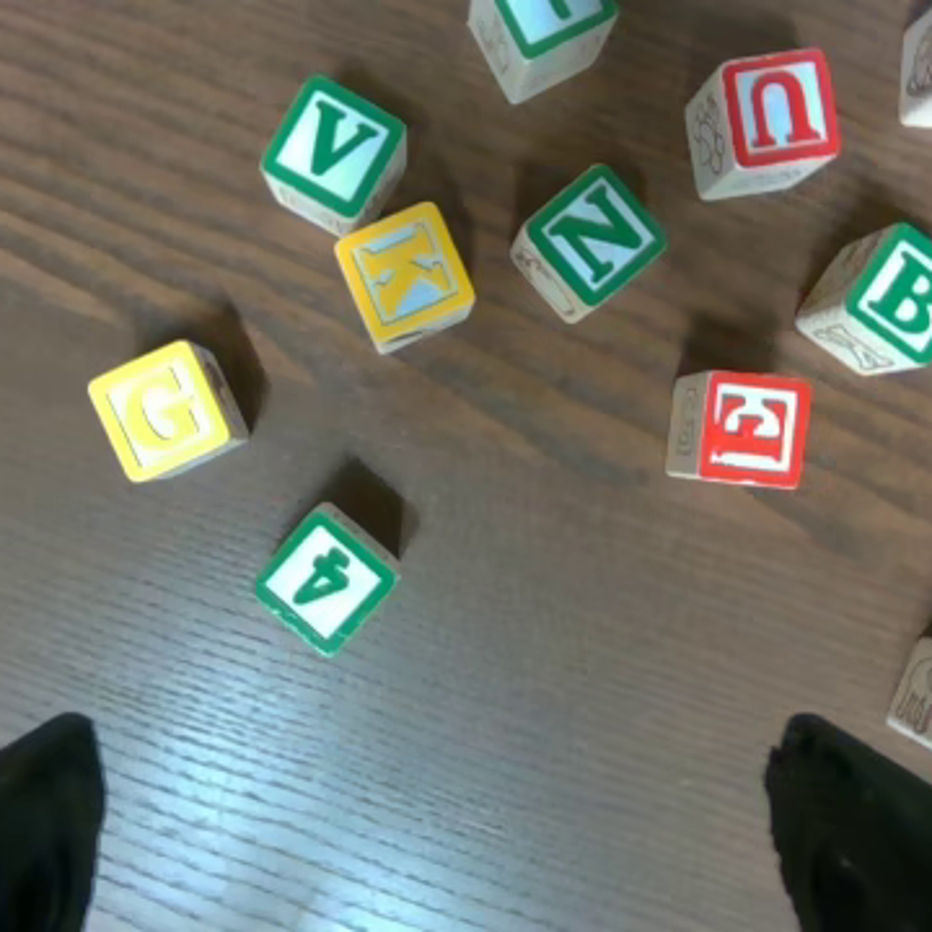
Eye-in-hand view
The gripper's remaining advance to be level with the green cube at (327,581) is 12.1 cm.
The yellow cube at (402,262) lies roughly 15.8 cm from the fingertips.
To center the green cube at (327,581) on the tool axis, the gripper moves 2.7 cm to the left and 5.6 cm down.
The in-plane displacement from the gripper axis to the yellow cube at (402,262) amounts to 0.7 cm to the left and 2.2 cm up.
